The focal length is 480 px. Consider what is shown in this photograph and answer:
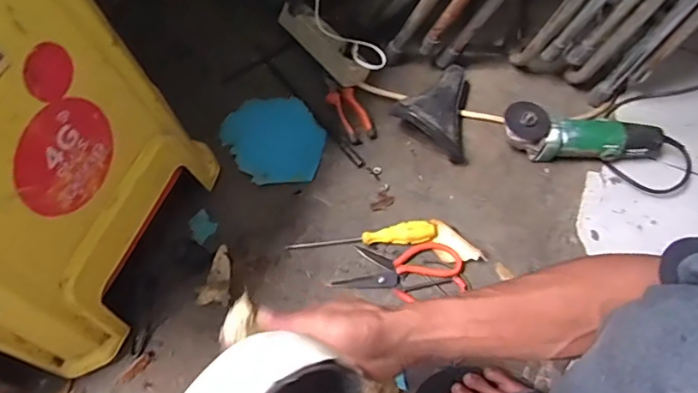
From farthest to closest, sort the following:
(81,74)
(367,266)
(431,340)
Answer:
(367,266) > (81,74) > (431,340)

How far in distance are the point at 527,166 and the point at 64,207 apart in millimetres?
678

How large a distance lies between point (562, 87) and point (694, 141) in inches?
9.50

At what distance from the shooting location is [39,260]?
0.486 meters

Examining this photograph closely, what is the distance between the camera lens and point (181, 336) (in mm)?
665

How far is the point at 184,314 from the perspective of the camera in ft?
2.209

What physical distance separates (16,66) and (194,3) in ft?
1.806

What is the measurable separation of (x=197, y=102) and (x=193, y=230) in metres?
0.245

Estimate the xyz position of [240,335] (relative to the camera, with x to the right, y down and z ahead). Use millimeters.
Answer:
(-94, 120, 415)

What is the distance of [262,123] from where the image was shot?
2.619 ft

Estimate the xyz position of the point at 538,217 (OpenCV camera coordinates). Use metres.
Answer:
(0.306, 0.034, 0.778)

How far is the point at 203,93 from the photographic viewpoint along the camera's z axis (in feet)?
2.732

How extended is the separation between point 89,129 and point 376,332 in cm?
35.2

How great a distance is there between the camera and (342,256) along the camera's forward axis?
2.352 feet

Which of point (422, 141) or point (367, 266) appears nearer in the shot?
point (367, 266)

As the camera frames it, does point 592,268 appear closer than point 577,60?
Yes

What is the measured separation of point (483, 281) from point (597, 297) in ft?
1.013

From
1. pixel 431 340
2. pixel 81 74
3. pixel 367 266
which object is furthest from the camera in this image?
pixel 367 266

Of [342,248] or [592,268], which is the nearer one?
[592,268]

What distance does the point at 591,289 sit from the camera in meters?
0.412

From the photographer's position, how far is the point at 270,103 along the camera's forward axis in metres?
0.815

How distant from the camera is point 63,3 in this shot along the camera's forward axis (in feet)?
1.394

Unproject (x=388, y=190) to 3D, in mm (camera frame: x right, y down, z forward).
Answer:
(64, -9, 771)
